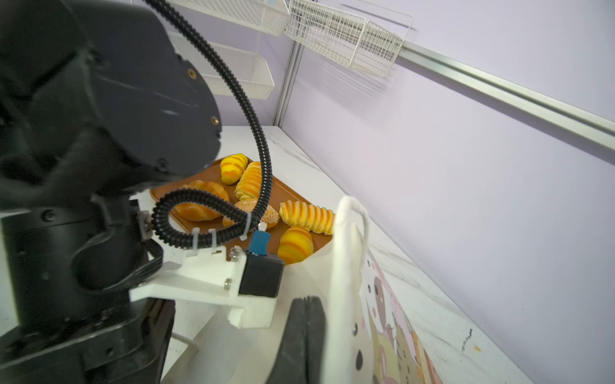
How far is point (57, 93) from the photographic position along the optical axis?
0.220 feet

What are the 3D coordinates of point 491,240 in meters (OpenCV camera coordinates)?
(0.394, 0.109, 0.452)

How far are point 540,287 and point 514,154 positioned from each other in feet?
0.79

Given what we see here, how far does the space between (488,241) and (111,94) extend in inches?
24.05

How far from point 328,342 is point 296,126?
85.0 cm

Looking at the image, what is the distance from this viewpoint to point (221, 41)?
639mm

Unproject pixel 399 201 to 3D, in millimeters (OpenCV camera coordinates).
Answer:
(263, 41, 590)

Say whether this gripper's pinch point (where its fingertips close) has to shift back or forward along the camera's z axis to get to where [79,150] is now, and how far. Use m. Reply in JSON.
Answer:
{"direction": "back", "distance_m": 0.024}

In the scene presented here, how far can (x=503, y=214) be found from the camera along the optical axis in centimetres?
43.1

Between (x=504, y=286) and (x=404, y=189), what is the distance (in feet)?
0.89

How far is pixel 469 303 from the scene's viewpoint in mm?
496

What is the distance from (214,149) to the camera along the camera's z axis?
109mm

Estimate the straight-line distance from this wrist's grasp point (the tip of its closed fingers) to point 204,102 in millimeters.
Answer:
103

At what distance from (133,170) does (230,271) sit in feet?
0.33

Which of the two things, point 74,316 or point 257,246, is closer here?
point 74,316

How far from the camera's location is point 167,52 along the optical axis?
0.10 meters

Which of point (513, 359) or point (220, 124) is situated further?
point (513, 359)

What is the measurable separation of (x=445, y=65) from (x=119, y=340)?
598 mm

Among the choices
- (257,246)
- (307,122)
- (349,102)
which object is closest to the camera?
(257,246)

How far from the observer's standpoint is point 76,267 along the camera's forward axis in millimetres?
107

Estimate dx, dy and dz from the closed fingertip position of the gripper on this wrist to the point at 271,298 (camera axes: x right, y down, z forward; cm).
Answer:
(-2.2, 2.5, 6.0)

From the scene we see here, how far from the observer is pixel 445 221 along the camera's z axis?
20.16 inches

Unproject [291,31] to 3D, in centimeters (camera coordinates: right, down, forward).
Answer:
(-3.2, -39.3, 58.7)

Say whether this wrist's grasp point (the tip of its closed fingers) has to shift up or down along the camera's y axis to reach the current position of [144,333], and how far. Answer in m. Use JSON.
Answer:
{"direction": "down", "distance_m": 0.022}

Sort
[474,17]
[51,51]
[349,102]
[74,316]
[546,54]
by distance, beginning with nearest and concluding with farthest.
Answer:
[51,51]
[74,316]
[546,54]
[474,17]
[349,102]

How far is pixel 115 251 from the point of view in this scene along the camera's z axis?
0.398 ft
